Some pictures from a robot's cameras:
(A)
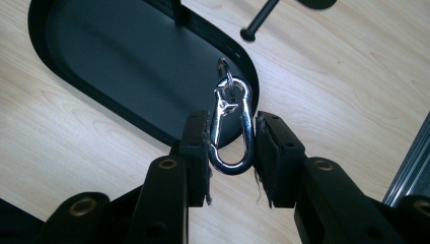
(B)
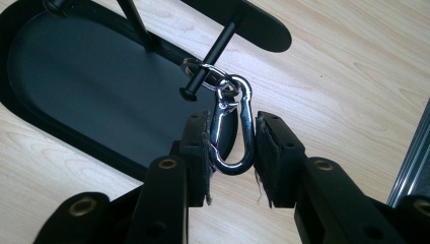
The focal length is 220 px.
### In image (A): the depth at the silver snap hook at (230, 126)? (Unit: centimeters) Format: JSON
{"value_cm": 30.0}

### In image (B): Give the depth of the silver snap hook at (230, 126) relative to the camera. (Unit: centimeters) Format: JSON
{"value_cm": 28.4}

